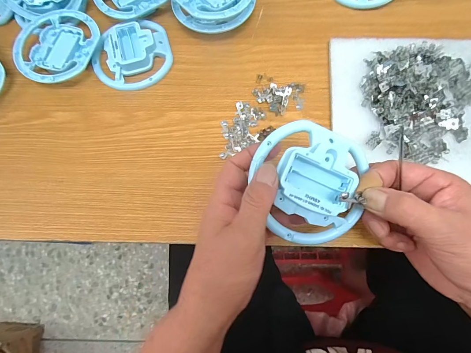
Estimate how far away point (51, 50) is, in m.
0.330
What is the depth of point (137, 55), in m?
0.321
